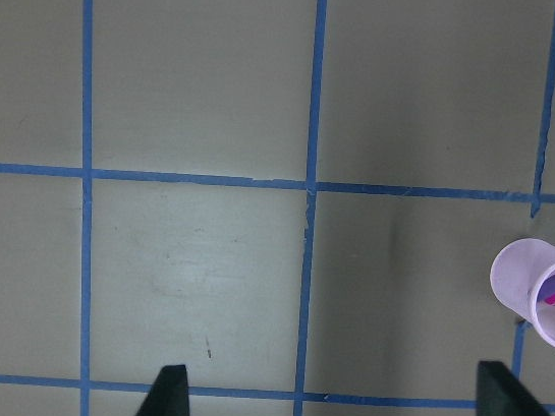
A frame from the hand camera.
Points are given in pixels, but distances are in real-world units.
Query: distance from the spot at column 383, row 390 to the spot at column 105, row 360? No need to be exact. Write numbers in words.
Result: three hundred fourteen millimetres
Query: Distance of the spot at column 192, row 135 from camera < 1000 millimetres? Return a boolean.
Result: true
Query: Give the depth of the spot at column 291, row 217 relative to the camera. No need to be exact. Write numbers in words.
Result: five hundred ten millimetres
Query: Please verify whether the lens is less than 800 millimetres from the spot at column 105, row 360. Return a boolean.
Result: true
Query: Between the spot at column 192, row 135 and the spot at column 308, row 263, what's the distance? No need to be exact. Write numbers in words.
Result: one hundred eighty-five millimetres
